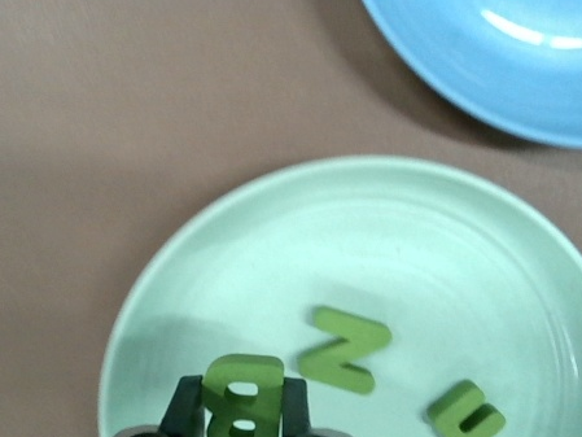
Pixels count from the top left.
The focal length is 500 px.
The green plate near (528,254) is how far from the camera?
a) 12.7 inches b) 7.4 inches
b
Please report the distance between the lens and point (209,48).
a) 7.5 inches b) 12.2 inches
a
More than 16 inches between the camera and point (323,125)?
a) Yes b) No
b
How far from the camera would you say point (289,161) is?
a) 26.8 inches b) 7.7 inches c) 14.4 inches
b
Point (157,300) from the green plate near (528,254), distance?
a) 10.4 inches b) 5.4 inches
b
So how far away from us is point (134,340) in this picture?
a) 3.4 inches b) 7.1 inches
b
